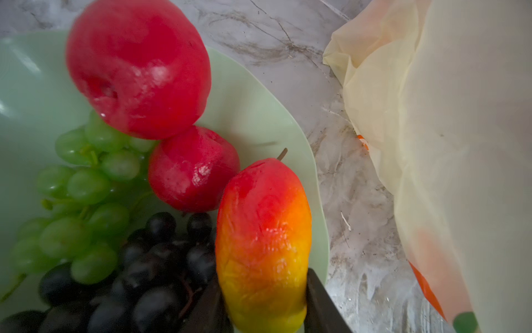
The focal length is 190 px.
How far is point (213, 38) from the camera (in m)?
0.199
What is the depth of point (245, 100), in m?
0.126
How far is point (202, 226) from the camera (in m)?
0.128
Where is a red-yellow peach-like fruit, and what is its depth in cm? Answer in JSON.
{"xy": [263, 245], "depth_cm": 7.4}
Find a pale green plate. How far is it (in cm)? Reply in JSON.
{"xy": [259, 123], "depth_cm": 12.9}
